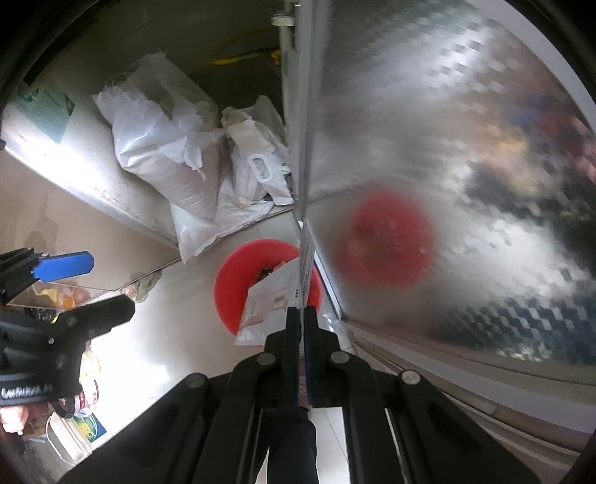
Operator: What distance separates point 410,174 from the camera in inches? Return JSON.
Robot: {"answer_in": 5.1}
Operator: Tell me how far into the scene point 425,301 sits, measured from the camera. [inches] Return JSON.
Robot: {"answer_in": 6.7}
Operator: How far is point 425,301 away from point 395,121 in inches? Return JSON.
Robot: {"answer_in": 5.6}
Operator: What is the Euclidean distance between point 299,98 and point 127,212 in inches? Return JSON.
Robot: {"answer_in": 14.5}
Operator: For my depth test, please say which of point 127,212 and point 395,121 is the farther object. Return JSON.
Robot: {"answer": "point 127,212"}
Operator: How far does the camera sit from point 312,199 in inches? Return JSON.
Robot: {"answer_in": 17.6}
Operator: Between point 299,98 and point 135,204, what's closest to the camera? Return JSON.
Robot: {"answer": "point 299,98"}
